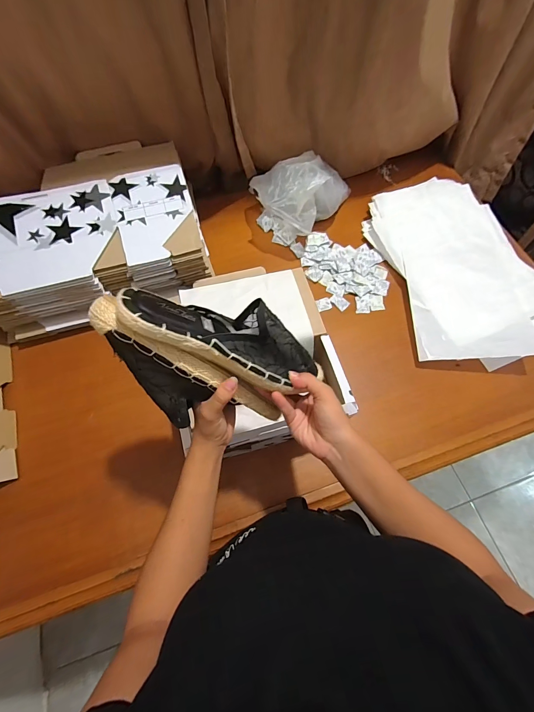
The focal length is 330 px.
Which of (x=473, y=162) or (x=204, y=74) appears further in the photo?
(x=473, y=162)

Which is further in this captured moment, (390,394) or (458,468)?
(458,468)

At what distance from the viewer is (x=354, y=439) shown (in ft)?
1.178

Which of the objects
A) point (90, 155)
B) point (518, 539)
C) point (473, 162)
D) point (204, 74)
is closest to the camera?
point (204, 74)

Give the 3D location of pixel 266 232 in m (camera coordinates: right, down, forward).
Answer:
(-0.002, -0.301, 0.811)

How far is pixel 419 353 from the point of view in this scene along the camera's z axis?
663mm

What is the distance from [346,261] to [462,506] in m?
1.132

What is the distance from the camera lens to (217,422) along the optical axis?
1.210 ft

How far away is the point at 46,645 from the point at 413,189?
1.808 metres

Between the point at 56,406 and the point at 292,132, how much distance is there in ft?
2.565

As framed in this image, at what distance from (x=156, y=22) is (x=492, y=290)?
2.588ft

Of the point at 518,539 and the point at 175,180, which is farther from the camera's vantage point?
the point at 518,539

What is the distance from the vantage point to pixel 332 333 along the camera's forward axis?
0.717 metres

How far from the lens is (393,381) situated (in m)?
0.649

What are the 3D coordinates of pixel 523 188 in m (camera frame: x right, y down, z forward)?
(1.251, -0.816, 1.679)

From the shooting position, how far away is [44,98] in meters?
0.589

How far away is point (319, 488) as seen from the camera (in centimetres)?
56.3

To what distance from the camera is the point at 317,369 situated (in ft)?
1.351

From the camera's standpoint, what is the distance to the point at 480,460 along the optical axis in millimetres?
1349

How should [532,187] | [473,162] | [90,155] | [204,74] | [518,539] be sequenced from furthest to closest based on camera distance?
[532,187] → [518,539] → [473,162] → [90,155] → [204,74]

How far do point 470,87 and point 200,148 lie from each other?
62.4 centimetres

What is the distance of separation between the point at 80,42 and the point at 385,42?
51.4cm

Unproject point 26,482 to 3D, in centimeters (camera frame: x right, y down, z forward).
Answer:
(-43.3, 22.7, 56.0)
